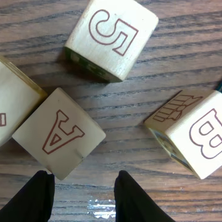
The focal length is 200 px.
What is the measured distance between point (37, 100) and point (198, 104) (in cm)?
7.1

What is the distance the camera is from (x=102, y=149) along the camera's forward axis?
0.119m

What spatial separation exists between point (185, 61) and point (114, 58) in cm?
5.7

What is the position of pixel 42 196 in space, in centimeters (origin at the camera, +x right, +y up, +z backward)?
(-2.8, -3.5, -7.8)

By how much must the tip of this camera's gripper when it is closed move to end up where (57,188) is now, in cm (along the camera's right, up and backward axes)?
(-1.5, -1.3, -2.3)

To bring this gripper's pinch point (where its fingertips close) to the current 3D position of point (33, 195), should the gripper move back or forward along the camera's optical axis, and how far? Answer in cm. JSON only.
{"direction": "back", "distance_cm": 2.7}

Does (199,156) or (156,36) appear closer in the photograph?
(199,156)

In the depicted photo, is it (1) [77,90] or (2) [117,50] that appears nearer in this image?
(2) [117,50]

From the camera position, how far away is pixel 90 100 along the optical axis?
11.5 cm

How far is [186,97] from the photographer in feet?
0.366

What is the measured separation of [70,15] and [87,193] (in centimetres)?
10.3

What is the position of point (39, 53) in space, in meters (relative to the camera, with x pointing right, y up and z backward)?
(-0.040, 0.032, -0.106)

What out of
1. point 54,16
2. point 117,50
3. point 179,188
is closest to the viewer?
point 117,50

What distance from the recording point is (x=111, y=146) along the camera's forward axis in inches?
4.73

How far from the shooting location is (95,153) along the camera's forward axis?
11.9 cm

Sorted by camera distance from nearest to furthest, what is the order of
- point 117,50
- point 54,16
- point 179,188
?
point 117,50 < point 54,16 < point 179,188

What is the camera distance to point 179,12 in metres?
0.119

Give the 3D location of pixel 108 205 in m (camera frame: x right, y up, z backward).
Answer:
(-0.002, -0.058, -0.124)

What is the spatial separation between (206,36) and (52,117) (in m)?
0.099

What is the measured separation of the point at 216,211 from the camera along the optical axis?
0.138 m

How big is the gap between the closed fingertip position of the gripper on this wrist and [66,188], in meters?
0.029

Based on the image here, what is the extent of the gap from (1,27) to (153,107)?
9.7cm

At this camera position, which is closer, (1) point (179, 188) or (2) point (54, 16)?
(2) point (54, 16)

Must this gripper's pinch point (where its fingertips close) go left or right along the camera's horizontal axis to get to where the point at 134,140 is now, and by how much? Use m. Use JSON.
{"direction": "right", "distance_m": 0.030}

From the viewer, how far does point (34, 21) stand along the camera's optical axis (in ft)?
0.341

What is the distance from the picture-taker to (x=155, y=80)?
12.1 cm

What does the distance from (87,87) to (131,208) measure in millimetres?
67
